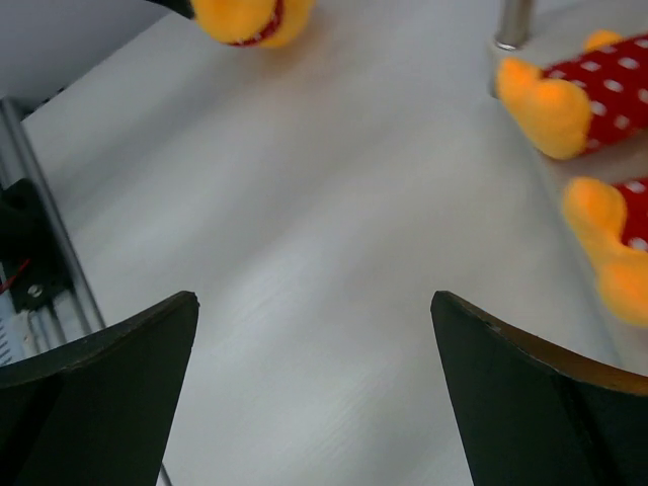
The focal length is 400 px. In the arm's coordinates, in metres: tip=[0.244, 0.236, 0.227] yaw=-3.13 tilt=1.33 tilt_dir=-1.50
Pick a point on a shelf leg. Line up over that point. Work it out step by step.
Shelf leg: at (515, 24)
Going straight down, the gripper lands at: (371, 376)
Error right in the image ≈ 0.146 m
Error up in the image ≈ 0.266 m
Image right, in the arm's axes = (cos(yaw), sin(yaw)) = (cos(-3.13), sin(-3.13)) = (-1.000, -0.012)
Image up, in the arm's axes = (-sin(yaw), cos(yaw)) = (0.012, -1.000)
Move = error right * image right + error up * image up = 0.146 * (-1.000, -0.012) + 0.266 * (0.012, -1.000) = (-0.143, -0.268) m
Goal = tip + move = (0.244, 0.236) + (-0.143, -0.268) = (0.101, -0.032) m
Length of the move = sqrt((-0.143)^2 + (-0.268)^2) = 0.304 m
Already lined up (within 0.02 m)? 0.304 >= 0.02, so no
